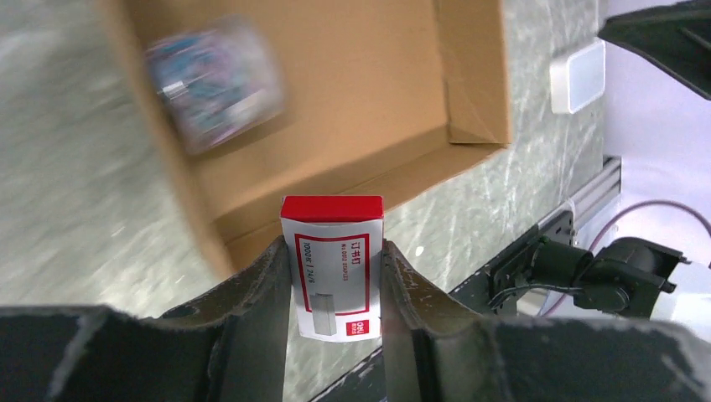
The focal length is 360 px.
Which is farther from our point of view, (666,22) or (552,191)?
(552,191)

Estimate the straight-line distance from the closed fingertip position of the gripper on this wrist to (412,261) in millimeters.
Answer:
228

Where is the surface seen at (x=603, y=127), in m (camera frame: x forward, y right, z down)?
(0.575, 0.399, -0.121)

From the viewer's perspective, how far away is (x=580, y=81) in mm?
457

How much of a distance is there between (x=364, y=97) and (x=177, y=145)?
0.531 feet

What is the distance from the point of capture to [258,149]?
24.7 cm

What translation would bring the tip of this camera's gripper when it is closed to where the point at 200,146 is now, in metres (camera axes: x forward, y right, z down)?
(0.045, -0.077, -0.048)

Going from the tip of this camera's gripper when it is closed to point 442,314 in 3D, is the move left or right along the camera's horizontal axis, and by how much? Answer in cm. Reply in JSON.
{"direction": "right", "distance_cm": 2.4}

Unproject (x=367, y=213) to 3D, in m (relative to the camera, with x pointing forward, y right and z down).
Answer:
(0.131, 0.005, 0.004)

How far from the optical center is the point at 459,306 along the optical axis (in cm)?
8.2

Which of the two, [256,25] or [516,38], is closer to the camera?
[256,25]

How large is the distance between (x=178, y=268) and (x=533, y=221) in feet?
1.453

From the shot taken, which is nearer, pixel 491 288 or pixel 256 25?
pixel 256 25

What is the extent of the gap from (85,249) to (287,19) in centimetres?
18.8

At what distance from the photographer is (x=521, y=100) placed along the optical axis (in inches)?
16.65

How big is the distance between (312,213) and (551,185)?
473 mm

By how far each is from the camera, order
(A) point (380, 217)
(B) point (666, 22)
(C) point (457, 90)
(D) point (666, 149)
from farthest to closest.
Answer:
(D) point (666, 149) > (C) point (457, 90) > (B) point (666, 22) > (A) point (380, 217)

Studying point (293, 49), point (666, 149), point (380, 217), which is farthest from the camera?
point (666, 149)

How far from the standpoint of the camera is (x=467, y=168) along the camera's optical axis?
0.956 ft

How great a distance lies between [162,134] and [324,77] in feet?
0.450

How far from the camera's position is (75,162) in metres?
0.191

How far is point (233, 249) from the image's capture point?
0.240 metres

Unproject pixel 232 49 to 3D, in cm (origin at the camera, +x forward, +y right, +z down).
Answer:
(17.9, -6.1, -7.7)

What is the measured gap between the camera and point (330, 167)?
283 mm

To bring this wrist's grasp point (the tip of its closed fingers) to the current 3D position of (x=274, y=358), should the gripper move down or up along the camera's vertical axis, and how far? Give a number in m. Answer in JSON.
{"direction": "down", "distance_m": 0.025}

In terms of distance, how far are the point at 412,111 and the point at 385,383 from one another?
0.887 ft

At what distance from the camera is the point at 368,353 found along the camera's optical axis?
350 mm
